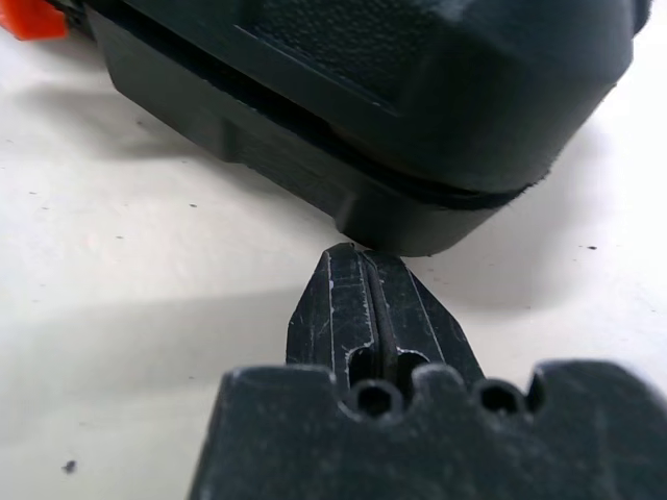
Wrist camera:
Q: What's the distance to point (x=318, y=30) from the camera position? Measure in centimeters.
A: About 6.4 centimeters.
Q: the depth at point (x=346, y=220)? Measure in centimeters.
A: About 10.2 centimeters.
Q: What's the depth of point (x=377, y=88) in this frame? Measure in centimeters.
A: About 6.5 centimeters.
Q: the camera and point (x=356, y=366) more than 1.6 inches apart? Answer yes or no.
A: Yes.
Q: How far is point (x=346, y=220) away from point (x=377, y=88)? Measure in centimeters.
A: About 4.2 centimeters.
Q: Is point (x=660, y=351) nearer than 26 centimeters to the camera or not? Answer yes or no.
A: Yes.
